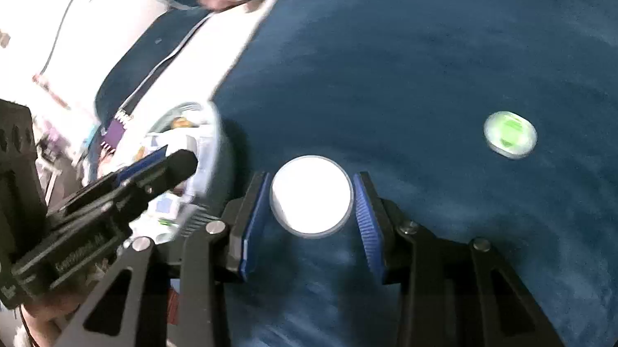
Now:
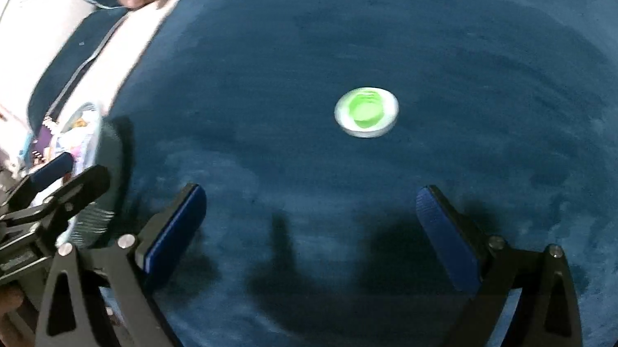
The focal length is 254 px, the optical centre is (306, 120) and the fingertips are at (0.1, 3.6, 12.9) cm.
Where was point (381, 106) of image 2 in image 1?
[521, 131]
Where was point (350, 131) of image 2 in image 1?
[500, 151]
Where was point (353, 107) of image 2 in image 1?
[500, 130]
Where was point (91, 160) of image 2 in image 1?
[210, 164]
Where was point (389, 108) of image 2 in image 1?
[530, 133]
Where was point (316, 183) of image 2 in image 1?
[470, 195]
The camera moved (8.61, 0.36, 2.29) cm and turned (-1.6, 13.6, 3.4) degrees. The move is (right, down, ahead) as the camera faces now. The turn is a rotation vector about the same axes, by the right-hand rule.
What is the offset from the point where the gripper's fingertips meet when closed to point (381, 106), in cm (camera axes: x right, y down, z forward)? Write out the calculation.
Match in image 1: (521, 131)
Lens distortion: too large to triangulate
Depth by eye ≈ 17.4 cm
Right of the camera ≈ 5.3 cm
Down from the camera ≈ -0.9 cm
Offset = (right, down, depth) − fingertips = (5.3, -0.9, 17.4) − (0.1, 3.6, 12.9) = (5.2, -4.5, 4.5) cm
Between the fingers? no
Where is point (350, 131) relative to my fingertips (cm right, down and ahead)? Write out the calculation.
Match in image 1: (500, 151)
Lens distortion: too large to triangulate
Depth by eye ≈ 17.8 cm
Right of the camera = (x − centre x) × depth ÷ focal length = (350 − 306) × 17.8 ÷ 254 = 3.1 cm
Down from the camera = (y − centre y) × depth ÷ focal length = (131 − 120) × 17.8 ÷ 254 = 0.8 cm
Offset = (right, down, depth) − fingertips = (3.1, 0.8, 17.8) − (0.1, 3.6, 12.9) = (3.0, -2.8, 4.9) cm
Between the fingers? no
